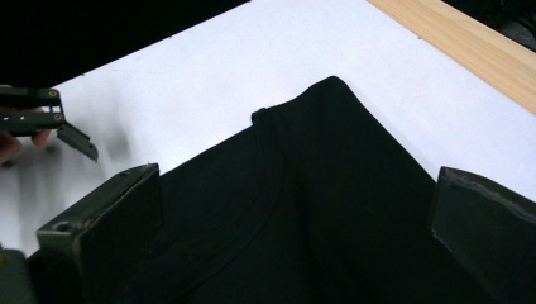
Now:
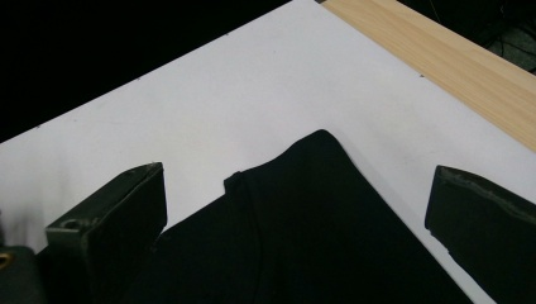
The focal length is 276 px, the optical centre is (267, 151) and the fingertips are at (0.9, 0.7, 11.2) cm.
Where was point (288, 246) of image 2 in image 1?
[306, 160]
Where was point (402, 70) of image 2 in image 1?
[403, 32]
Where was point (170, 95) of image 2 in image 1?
[200, 51]
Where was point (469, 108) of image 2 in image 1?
[457, 63]
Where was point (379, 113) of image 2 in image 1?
[382, 65]
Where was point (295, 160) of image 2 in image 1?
[311, 99]
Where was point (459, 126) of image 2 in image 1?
[448, 76]
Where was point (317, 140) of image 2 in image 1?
[330, 84]
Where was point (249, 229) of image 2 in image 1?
[274, 150]
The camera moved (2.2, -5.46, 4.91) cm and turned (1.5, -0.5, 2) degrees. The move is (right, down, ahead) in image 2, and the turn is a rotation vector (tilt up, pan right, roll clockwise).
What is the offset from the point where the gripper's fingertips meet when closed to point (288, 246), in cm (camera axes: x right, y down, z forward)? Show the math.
In image 1: (306, 160)
Lens distortion: small
Corrected for the turn = (306, 160) rotated by (-1.5, 0.5, -2) degrees = (309, 166)
Parallax in y = 166 - 246 = -80 px
Pixels from centre = 166 - 151 = 15 px
Depth = (focal length * move down - pixels from centre * move ahead) / parallax = (276 * (-5.46) - 15 * 4.91) / (-80) = (-1506.96 - 73.65) / (-80) = -1580.61 / (-80) = 19.8 cm
Right of the camera = (x - centre x) * depth / focal length = (288 - 267) * 19.8 / 276 = 1.5 cm
Down from the camera = (y - centre y) * depth / focal length = (246 - 151) * 19.8 / 276 = 6.8 cm
Offset = (right, down, depth) - fingertips = (1.5, 6.8, 19.8) - (0.9, 0.7, 11.2) = (0.6, 6.1, 8.6) cm
If I closed now, would that point be between the fingertips? no
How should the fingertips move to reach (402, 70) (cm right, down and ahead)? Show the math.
In image 1: (403, 32)
Lens distortion: small
Corrected for the turn = (403, 32) rotated by (-1.5, 0.5, -2) degrees = (400, 35)
Parallax in y = 35 - 70 = -35 px
Pixels from centre = 35 - 151 = -116 px
Depth = (focal length * move down - pixels from centre * move ahead) / parallax = (276 * (-5.46) - (-116) * 4.91) / (-35) = (-1506.96 - (-569.56)) / (-35) = -937.4 / (-35) = 26.8 cm
Right of the camera ≈ 13.3 cm
Down from the camera ≈ -8.0 cm
Offset = (right, down, depth) - fingertips = (13.3, -8.0, 26.8) - (0.9, 0.7, 11.2) = (12.4, -8.7, 15.6) cm
If I closed now, would that point be between the fingertips? no
